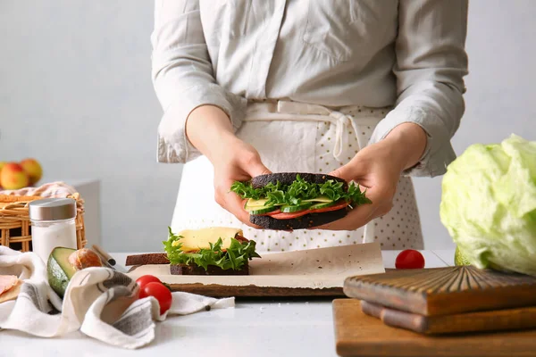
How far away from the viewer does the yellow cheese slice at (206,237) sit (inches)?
About 52.9 inches

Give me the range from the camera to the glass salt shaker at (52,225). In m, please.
About 1.265 meters

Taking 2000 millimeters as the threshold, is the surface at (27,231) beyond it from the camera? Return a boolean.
False

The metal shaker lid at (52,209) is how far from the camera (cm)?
About 123.7 centimeters

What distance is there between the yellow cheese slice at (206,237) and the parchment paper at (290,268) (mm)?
About 122 millimeters

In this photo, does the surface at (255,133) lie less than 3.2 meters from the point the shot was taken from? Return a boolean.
True

